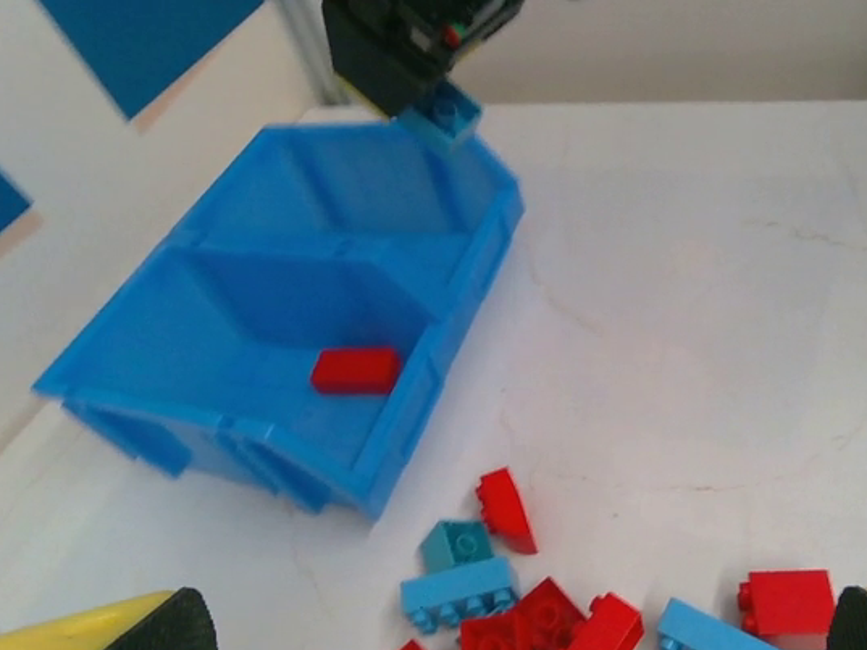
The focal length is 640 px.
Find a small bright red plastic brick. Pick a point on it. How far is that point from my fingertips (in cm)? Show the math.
Where the fingertips would meet: at (518, 622), depth ≈ 9.4 cm
Small bright red plastic brick: at (504, 516), depth ≈ 37.5 cm
Forward = object depth - fingertip depth = 37.5 - 9.4 = 28.1 cm
Right of the fingertips ≈ -0.4 cm
Down from the fingertips ≈ 4.2 cm
Straight-line distance = sqrt(forward^2 + right^2 + down^2) = sqrt(28.1^2 + (-0.4)^2 + 4.2^2) = 28.4 cm
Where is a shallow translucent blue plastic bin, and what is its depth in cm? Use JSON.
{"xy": [221, 386], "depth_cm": 53.6}
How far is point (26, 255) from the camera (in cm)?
55.6
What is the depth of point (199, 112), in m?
0.688
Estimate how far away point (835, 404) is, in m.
0.405
